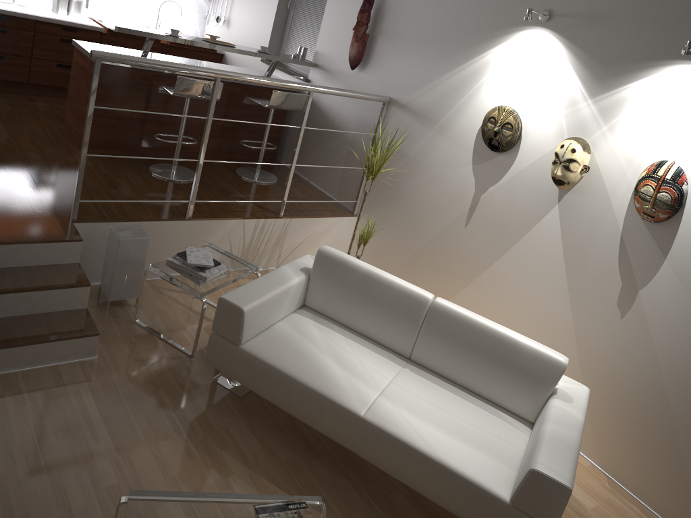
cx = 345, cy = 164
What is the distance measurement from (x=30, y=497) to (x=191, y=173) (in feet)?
9.50

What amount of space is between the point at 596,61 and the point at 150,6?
17.3ft

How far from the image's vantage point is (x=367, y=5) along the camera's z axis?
4.93m

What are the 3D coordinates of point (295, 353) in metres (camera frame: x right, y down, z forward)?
(-0.25, 0.95, 2.97)

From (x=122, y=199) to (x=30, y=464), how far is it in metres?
1.94

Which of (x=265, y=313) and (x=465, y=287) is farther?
(x=465, y=287)

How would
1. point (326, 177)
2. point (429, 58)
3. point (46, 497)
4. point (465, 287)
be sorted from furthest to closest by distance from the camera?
point (326, 177) → point (429, 58) → point (465, 287) → point (46, 497)

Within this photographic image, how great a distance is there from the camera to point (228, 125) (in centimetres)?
547

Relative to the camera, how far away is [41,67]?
5.91m

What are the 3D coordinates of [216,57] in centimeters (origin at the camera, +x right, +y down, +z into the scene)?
(-153, -127, 700)

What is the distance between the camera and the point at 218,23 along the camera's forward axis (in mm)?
7154

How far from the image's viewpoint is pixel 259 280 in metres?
3.22

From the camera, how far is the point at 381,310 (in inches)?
128

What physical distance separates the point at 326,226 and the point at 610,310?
7.48 feet

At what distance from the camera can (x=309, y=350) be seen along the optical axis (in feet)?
9.92

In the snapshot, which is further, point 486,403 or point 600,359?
point 600,359

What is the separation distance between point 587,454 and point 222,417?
6.92 feet

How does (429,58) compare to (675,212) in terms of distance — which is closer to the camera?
(675,212)

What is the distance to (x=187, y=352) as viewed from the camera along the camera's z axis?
3381 millimetres

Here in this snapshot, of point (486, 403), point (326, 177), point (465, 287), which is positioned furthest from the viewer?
point (326, 177)

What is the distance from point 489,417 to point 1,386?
7.66 feet

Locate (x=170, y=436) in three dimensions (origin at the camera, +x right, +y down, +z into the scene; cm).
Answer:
(-82, 127, 276)

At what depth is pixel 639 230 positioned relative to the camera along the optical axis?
3.25m
